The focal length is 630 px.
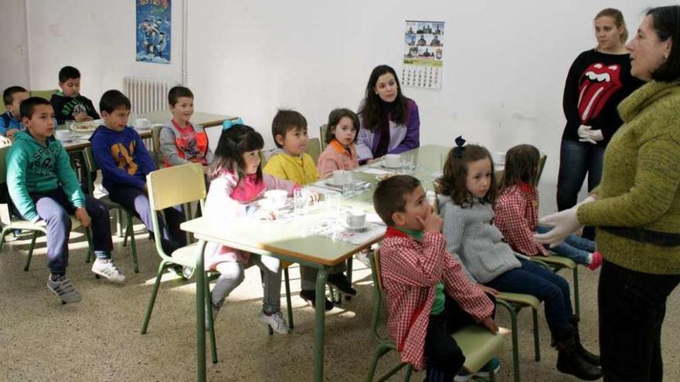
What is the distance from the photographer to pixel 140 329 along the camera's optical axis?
3014 millimetres

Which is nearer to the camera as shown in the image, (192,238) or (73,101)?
(192,238)

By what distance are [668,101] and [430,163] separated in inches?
86.2

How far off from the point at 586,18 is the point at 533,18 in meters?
0.36

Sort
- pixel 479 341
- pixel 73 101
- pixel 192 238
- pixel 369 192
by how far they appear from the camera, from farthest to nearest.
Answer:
pixel 73 101
pixel 192 238
pixel 369 192
pixel 479 341

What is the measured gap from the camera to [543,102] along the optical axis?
460 cm

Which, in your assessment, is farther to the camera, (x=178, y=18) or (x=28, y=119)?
(x=178, y=18)

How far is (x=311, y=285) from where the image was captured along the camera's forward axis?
125 inches

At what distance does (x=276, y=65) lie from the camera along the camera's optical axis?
5.79 meters

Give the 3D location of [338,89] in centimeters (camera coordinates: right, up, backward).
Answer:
(-1, 89, -549)

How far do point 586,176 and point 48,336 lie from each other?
3.42 m

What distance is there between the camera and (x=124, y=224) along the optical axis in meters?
4.43

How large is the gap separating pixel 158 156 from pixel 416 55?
7.25ft

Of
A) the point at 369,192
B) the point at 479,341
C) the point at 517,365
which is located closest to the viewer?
the point at 479,341

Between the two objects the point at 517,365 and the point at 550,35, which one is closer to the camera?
the point at 517,365

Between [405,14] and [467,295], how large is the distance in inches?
132

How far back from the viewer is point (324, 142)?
4.35 m

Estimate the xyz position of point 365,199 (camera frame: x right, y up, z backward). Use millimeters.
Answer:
(118, -40, -2928)

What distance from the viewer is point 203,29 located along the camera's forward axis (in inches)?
241

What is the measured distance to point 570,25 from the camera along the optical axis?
173 inches

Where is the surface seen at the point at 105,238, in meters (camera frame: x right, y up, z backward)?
(-1.33, -0.27, -3.55)

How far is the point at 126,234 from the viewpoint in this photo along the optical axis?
4098 mm

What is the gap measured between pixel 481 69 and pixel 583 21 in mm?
789
